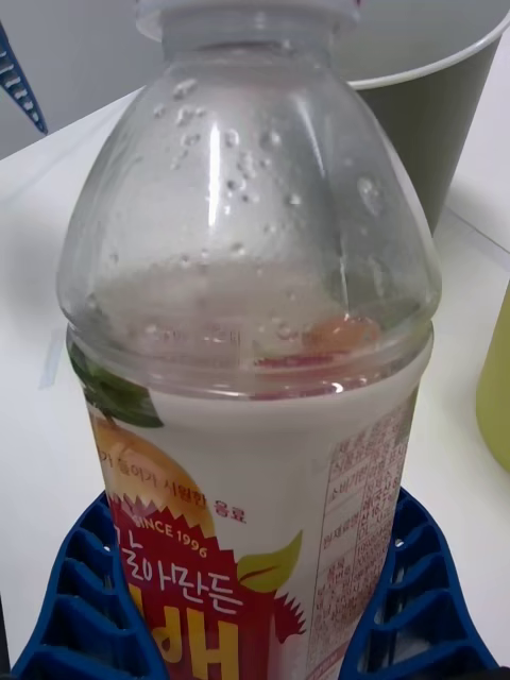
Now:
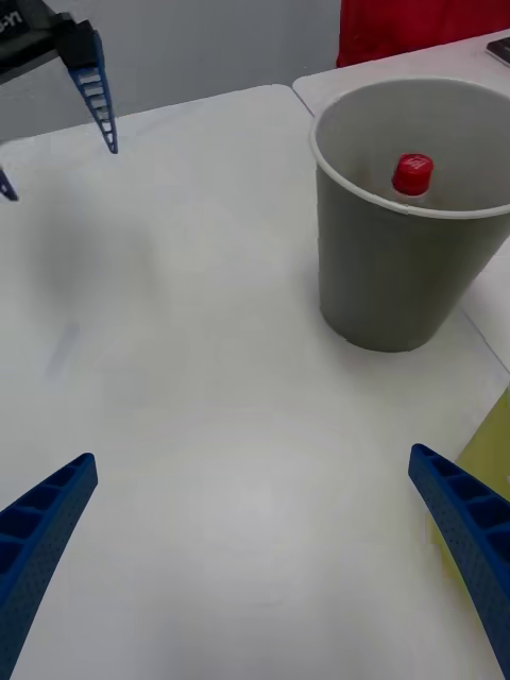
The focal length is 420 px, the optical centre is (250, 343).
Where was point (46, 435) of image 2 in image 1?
[54, 457]
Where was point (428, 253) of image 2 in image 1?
[398, 141]
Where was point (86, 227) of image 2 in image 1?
[50, 245]
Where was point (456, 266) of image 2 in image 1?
[432, 149]
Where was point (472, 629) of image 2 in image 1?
out of view
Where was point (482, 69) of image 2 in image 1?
out of view
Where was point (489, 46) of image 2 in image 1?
out of view
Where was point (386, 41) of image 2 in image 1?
out of view
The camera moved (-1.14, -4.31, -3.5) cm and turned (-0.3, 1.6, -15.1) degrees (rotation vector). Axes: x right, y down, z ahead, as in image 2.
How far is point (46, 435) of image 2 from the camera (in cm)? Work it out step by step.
Same point in image 1: (54, 457)
Lens distortion: small
Corrected for the turn = (54, 457) rotated by (0.3, -1.6, 15.1) degrees = (17, 399)
Parallax in y = 399 - 435 = -36 px
Pixels from centre = 399 - 343 = 56 px
Depth = (focal length * move down - pixels from centre * move ahead) / parallax = (420 * (-4.31) - 56 * (-3.5)) / (-36) = (-1810.2 - (-196)) / (-36) = -1614.2 / (-36) = 44.8 cm
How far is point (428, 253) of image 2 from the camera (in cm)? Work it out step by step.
Same point in image 1: (398, 141)
Lens distortion: small
Corrected for the turn = (398, 141) rotated by (0.3, -1.6, 15.1) degrees = (433, 184)
Parallax in y = 184 - 253 = -69 px
Pixels from centre = 184 - 343 = -159 px
Depth = (focal length * move down - pixels from centre * move ahead) / parallax = (420 * (-4.31) - (-159) * (-3.5)) / (-69) = (-1810.2 - 556.5) / (-69) = -2366.7 / (-69) = 34.3 cm
